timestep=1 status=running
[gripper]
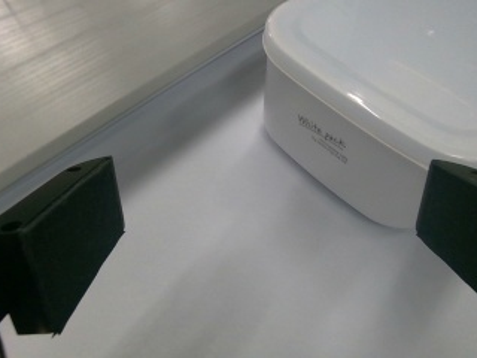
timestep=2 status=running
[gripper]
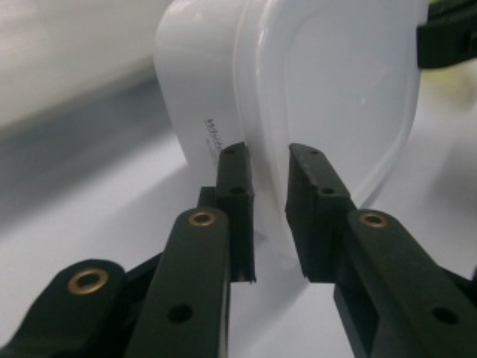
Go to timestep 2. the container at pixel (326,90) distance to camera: 5.4 inches
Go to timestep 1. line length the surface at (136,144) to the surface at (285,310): 4.6 inches
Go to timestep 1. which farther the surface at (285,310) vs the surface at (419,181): the surface at (285,310)
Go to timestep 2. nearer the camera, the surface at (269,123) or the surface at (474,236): the surface at (269,123)
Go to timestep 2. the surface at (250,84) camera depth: 3.9 inches
